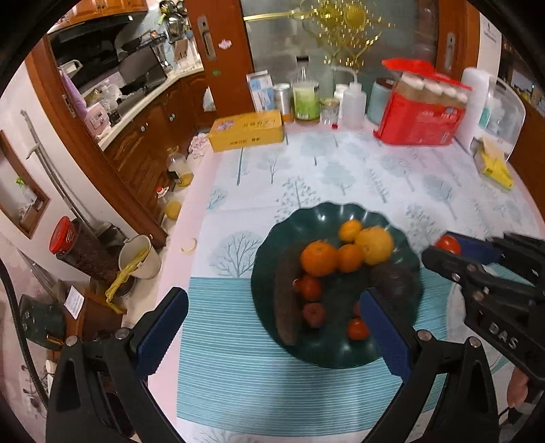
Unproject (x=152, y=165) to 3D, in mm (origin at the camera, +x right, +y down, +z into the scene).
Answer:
(-819, -456, 1232)

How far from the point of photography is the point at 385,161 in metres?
0.402

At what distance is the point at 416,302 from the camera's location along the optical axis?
0.220 metres

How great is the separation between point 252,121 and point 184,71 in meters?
1.733

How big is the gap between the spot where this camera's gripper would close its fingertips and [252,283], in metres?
0.140

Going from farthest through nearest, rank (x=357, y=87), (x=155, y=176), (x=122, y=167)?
1. (x=155, y=176)
2. (x=122, y=167)
3. (x=357, y=87)

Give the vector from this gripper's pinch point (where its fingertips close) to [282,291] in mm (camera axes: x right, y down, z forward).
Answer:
(13, 37, 112)

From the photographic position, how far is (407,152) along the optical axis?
0.417 meters

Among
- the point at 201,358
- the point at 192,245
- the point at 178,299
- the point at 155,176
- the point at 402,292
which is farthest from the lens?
the point at 155,176

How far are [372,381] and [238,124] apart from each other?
0.574m

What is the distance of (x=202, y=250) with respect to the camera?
33.5 cm

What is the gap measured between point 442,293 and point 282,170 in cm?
37.7

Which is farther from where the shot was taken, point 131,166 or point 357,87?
point 131,166

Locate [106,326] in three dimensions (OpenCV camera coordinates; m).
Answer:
(-0.940, 0.541, 0.822)

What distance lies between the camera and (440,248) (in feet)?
0.381

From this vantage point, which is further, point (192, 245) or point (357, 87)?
point (357, 87)

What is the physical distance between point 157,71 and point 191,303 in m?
1.945

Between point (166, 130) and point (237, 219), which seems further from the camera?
point (166, 130)

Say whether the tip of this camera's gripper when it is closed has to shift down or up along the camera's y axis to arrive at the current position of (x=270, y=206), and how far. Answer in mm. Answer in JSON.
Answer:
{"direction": "up", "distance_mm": 78}

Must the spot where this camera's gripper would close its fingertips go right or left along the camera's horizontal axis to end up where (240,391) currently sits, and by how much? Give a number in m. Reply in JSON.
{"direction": "left", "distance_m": 0.039}

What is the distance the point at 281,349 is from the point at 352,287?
0.411ft

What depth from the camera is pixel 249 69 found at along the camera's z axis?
0.454 metres

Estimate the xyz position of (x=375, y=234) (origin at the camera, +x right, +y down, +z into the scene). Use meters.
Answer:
(0.137, 0.005, 0.251)

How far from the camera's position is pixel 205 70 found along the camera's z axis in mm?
466

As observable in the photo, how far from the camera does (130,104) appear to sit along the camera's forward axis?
970 millimetres

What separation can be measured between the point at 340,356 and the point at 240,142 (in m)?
0.476

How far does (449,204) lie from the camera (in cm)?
31.8
